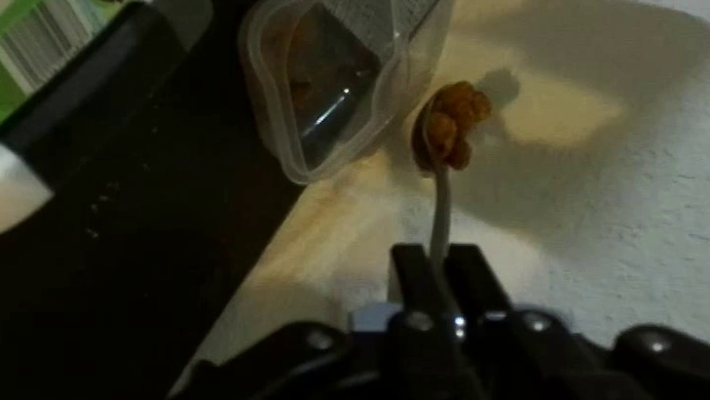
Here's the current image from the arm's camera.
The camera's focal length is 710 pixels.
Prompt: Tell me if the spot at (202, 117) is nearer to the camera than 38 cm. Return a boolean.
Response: true

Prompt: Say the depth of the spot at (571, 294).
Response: about 31.6 cm

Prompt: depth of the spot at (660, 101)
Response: about 36.2 cm

